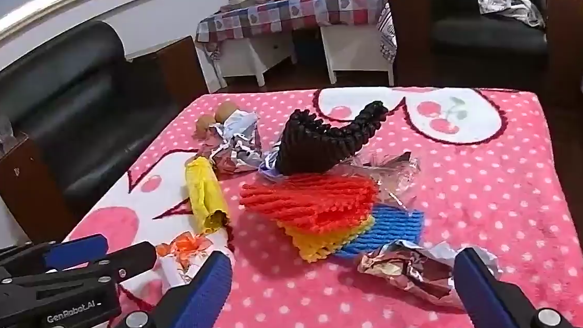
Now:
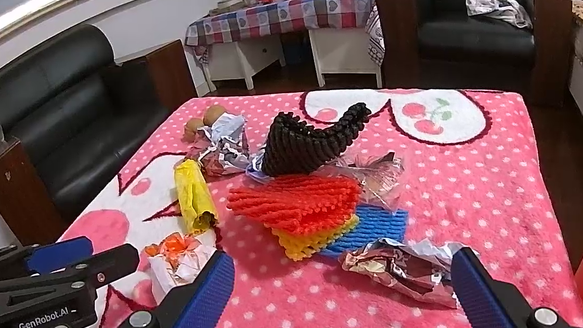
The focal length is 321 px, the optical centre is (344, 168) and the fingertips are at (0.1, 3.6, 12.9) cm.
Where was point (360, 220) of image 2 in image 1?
[375, 221]
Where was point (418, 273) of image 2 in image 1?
[435, 276]
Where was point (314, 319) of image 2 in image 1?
[328, 322]
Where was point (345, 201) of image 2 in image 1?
[361, 201]
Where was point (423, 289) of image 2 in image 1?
[439, 292]
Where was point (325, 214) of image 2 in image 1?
[341, 214]
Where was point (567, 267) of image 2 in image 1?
out of view
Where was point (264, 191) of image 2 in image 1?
[278, 190]
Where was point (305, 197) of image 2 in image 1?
[321, 196]
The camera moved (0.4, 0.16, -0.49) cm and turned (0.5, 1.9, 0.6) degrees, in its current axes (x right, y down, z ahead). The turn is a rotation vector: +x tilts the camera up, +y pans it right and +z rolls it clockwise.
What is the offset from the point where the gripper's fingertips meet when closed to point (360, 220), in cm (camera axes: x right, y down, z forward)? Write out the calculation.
Match in image 1: (375, 221)
Lens distortion: small
With the camera's turn undone = (375, 221) rotated by (-0.5, -1.9, -0.6) degrees = (365, 223)
Shift in x = 365 - 360 = 5 px, too small to triangulate
Estimated depth ≈ 24.7 cm
Right of the camera = (x - centre x) × depth / focal length = (360 - 344) × 24.7 / 321 = 1.2 cm
Down from the camera = (y - centre y) × depth / focal length = (220 - 168) × 24.7 / 321 = 4.0 cm
Offset = (right, down, depth) - fingertips = (1.2, 4.0, 24.7) - (0.1, 3.6, 12.9) = (1.1, 0.4, 11.8) cm
Between the fingers? no
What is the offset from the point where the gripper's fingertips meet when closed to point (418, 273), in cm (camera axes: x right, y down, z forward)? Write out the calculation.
Match in image 1: (435, 276)
Lens distortion: small
With the camera's turn undone = (435, 276) rotated by (-0.5, -1.9, -0.6) degrees = (425, 277)
Shift in x = 425 - 418 = 7 px, too small to triangulate
Estimated depth ≈ 18.6 cm
Right of the camera ≈ 4.5 cm
Down from the camera ≈ 6.5 cm
Offset = (right, down, depth) - fingertips = (4.5, 6.5, 18.6) - (0.1, 3.6, 12.9) = (4.4, 2.9, 5.7) cm
Between the fingers? no
